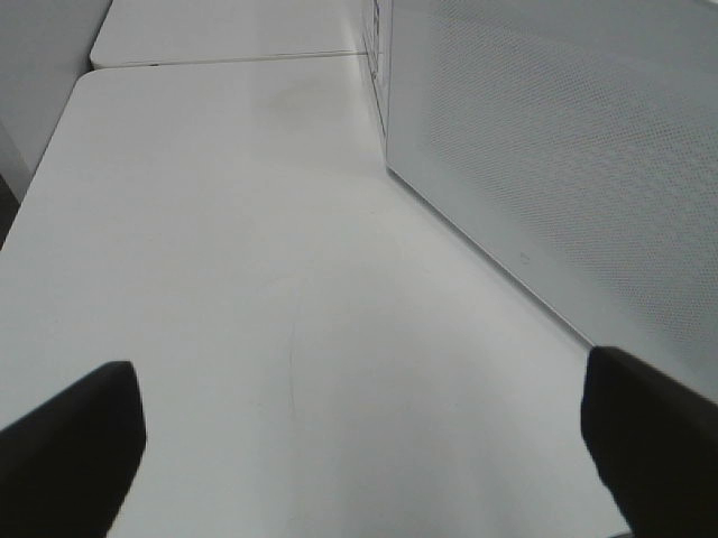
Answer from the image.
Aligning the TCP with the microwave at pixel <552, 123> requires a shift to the right.
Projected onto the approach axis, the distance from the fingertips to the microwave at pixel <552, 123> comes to 0.26 m.
